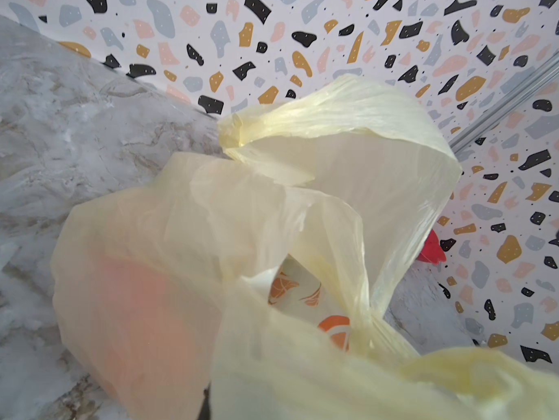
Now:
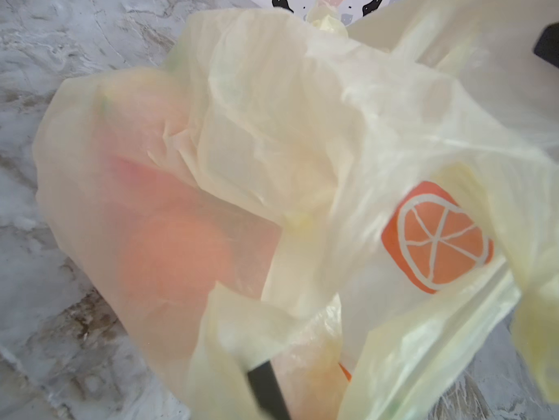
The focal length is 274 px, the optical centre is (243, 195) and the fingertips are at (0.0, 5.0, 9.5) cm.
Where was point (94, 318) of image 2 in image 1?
[81, 404]
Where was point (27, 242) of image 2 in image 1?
[33, 340]
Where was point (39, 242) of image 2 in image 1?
[42, 339]
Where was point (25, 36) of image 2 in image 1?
[45, 174]
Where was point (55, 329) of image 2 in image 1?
[49, 415]
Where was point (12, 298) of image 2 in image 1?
[18, 389]
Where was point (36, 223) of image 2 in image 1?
[42, 323]
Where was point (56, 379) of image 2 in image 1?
out of view
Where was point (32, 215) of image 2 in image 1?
[39, 317]
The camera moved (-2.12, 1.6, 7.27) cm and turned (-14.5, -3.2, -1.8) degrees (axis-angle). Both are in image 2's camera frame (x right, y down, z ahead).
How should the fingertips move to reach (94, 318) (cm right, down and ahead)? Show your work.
Match in image 1: (81, 404)
Lens distortion: small
Corrected for the turn = (81, 404) rotated by (14.5, 3.2, 1.8) degrees = (116, 302)
Disparity in x = 116 - 94 = 22 px
Pixels from centre = 116 - 243 = -127 px
Depth = (focal length * move right - pixels from centre * move ahead) / disparity = (274 * (-2.12) - (-127) * 7.27) / 22 = (-580.88 - (-923.29)) / 22 = 342.41 / 22 = 15.6 cm
Right of the camera: about -8.5 cm
Down from the camera: about 6.5 cm
From the fingertips = (right, down, depth) - fingertips = (-8.5, 6.5, 15.6) - (0.0, 5.0, 9.5) = (-8.5, 1.5, 6.1) cm
Is that point where the fingertips would close? no
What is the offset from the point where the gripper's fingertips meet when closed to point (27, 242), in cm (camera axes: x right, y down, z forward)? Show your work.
Match in image 1: (33, 340)
Lens distortion: small
Corrected for the turn = (33, 340) rotated by (14.5, 3.2, 1.8) degrees = (70, 251)
Disparity in x = 70 - 27 = 43 px
Pixels from centre = 70 - 243 = -173 px
Depth = (focal length * move right - pixels from centre * move ahead) / disparity = (274 * (-2.12) - (-173) * 7.27) / 43 = (-580.88 - (-1257.71)) / 43 = 676.83 / 43 = 15.7 cm
Right of the camera: about -12.3 cm
Down from the camera: about 2.5 cm
From the fingertips = (right, down, depth) - fingertips = (-12.3, 2.5, 15.7) - (0.0, 5.0, 9.5) = (-12.3, -2.5, 6.2) cm
Is that point where the fingertips would close? no
